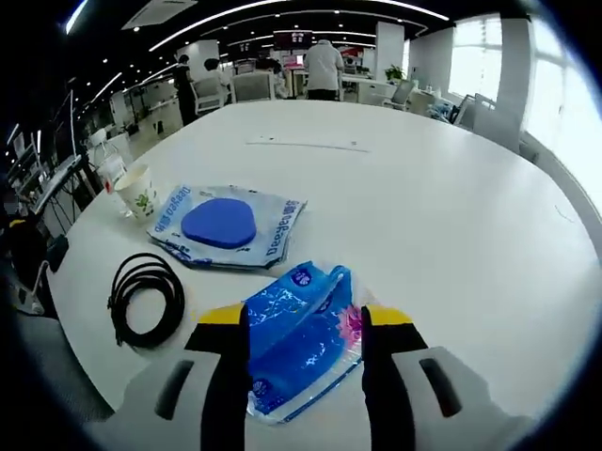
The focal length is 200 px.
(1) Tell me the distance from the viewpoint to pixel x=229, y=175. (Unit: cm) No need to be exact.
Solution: 34 cm
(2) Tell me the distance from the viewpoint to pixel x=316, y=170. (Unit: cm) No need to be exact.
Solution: 34 cm
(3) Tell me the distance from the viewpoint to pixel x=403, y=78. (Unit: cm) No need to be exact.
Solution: 240 cm
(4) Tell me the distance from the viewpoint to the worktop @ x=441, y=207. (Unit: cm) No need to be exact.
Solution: 27 cm
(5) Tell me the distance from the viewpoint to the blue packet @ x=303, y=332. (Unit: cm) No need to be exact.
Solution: 14 cm
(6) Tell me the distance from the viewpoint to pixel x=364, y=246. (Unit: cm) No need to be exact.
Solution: 22 cm
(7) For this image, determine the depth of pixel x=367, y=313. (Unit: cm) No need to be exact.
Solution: 9 cm
